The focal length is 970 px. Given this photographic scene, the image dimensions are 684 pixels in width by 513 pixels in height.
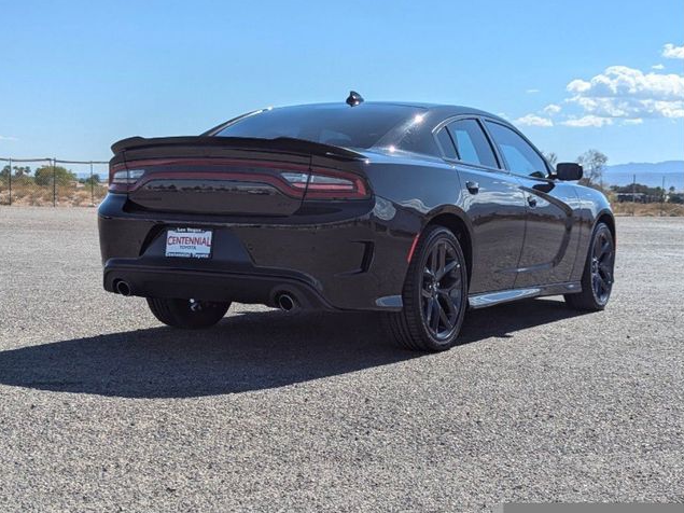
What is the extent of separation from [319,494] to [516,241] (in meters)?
3.77

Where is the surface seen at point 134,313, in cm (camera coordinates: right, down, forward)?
(-153, 42, 715)

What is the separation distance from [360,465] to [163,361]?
2043 mm

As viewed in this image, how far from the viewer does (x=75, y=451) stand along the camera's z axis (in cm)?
347

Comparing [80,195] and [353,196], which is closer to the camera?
[353,196]

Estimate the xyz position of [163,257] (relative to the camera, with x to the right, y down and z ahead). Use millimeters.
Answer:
(-972, 3, 5290)

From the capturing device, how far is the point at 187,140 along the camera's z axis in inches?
205

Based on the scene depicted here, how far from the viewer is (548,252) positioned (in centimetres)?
711

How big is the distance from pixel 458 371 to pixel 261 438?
171 cm

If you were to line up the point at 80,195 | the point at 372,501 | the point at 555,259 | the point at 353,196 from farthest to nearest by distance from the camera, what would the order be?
the point at 80,195, the point at 555,259, the point at 353,196, the point at 372,501

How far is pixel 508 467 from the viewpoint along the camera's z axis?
346 centimetres

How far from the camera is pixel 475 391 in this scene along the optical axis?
466cm

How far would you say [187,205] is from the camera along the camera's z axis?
5227 mm

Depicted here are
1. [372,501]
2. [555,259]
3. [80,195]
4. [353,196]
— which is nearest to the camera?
[372,501]

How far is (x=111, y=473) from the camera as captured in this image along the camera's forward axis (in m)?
3.23

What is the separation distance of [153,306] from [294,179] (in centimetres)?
176

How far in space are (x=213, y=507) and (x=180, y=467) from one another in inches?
16.1

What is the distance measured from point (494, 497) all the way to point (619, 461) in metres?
0.67

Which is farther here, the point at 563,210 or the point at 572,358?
the point at 563,210

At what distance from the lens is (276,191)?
199 inches

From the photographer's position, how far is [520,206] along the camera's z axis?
260 inches

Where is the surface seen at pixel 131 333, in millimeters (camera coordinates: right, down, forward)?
(-1331, 488, 6165)

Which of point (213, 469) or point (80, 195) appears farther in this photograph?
point (80, 195)
